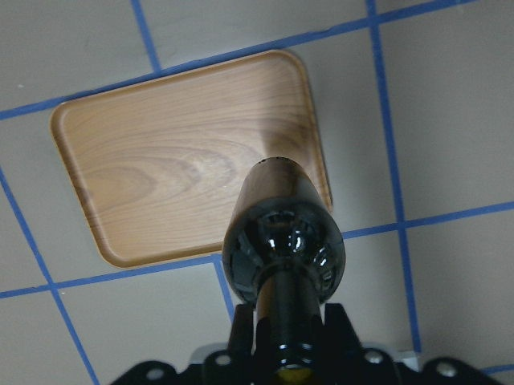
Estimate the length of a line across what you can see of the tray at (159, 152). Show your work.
True size ≈ 30.9 cm
Edge pixels: (76, 193), (316, 133)
Apparent size = √((316 - 76)² + (193 - 133)²) = 247 px
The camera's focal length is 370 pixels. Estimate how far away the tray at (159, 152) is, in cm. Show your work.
Depth = focal length × true size / apparent size = 370 × 30.9 / 247 = 46.3 cm
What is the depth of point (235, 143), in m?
0.44
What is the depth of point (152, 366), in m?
0.11
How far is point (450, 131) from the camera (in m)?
0.42
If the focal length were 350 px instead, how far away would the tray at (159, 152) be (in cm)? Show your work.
Depth = focal length × true size / apparent size = 350 × 30.9 / 247 = 43.8 cm
